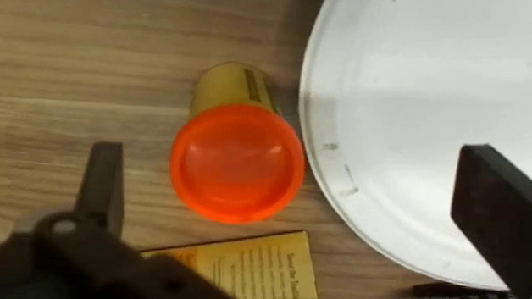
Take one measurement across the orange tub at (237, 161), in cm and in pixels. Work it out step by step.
Actual size ≈ 4.9 cm
Opposite edges: (184, 125), (303, 172)
Size in the image = √((303 − 184)² + (172 − 125)²) = 128 px
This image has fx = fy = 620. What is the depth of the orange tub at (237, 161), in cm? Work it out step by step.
Depth = focal length × actual size / size in the image = 620 × 4.9 / 128 = 23.7 cm
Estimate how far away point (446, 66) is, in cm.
26.7
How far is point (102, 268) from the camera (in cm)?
10.0
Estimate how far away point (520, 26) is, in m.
0.256
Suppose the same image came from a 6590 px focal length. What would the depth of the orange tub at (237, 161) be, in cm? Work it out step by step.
Depth = focal length × actual size / size in the image = 6590 × 4.9 / 128 = 252.3 cm
